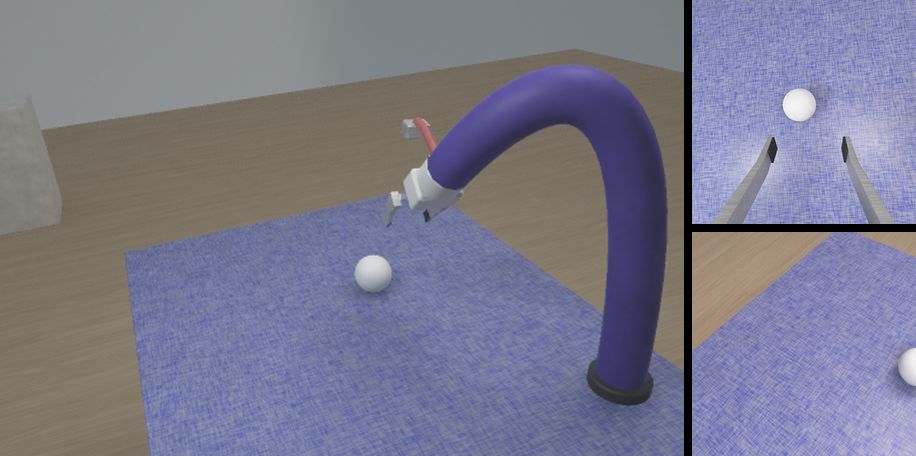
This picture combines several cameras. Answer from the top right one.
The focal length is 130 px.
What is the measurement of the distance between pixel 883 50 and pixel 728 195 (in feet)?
1.683

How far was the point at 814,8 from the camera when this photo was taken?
36.0 cm

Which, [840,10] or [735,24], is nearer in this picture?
[840,10]

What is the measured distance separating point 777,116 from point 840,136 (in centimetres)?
16.0

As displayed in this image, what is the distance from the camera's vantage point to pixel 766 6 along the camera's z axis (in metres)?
0.388

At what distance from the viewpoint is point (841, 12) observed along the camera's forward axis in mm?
345

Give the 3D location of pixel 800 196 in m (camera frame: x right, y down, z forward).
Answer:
(-0.006, 0.191, 0.305)

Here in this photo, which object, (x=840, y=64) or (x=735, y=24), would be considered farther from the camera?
(x=735, y=24)

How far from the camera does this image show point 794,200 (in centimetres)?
30.7

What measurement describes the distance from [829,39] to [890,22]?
15.5cm

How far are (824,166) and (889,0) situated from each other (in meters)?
0.445

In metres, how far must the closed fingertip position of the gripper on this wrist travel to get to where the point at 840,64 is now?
0.253

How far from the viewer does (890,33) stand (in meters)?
0.314

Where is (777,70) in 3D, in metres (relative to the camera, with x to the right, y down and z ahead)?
(-0.067, -0.108, 0.356)

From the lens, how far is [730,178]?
1.121ft

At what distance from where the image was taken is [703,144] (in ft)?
1.204

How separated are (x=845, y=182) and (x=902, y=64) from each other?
304mm

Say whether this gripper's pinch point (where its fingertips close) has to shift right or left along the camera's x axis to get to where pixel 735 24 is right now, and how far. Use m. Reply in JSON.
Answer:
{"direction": "left", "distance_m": 0.198}

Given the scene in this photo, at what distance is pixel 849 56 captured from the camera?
0.325 m

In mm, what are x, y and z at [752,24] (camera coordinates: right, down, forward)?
(-142, -245, 389)

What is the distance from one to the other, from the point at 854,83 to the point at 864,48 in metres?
0.093

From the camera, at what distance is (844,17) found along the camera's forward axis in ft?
1.120

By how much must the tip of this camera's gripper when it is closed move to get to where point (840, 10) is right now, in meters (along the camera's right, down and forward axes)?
(0.093, -0.299, 0.202)
